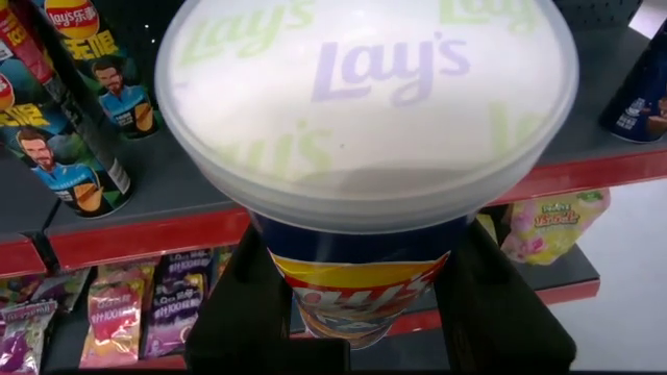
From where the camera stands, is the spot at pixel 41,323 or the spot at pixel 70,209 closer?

The spot at pixel 70,209

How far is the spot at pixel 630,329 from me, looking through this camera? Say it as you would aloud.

One hundred seventeen centimetres

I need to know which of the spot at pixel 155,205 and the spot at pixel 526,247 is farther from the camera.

The spot at pixel 526,247

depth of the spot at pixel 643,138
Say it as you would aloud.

Forty centimetres

